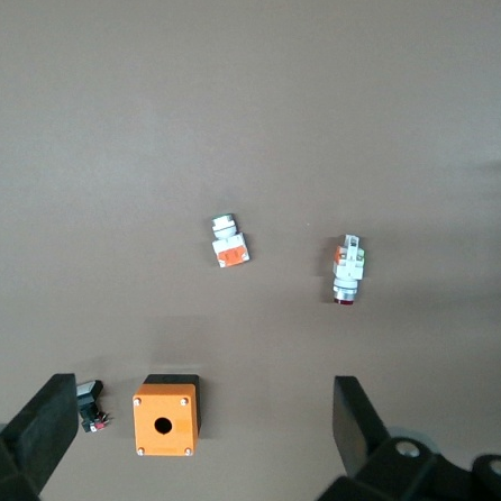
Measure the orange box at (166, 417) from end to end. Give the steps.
Actual size ≈ 9.7 cm
Edge pixels: (166, 374), (166, 455)
Size in pixels = 455 - 374 = 81 px
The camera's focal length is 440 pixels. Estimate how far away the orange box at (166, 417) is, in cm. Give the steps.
Distance from the camera = focal length · actual size / size in pixels = 440 · 9.7 / 81 = 52.7 cm
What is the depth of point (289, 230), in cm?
55.1
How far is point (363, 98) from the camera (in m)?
0.53
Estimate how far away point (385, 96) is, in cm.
52.6
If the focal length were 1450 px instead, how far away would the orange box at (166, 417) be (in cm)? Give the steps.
Distance from the camera = focal length · actual size / size in pixels = 1450 · 9.7 / 81 = 173.6 cm
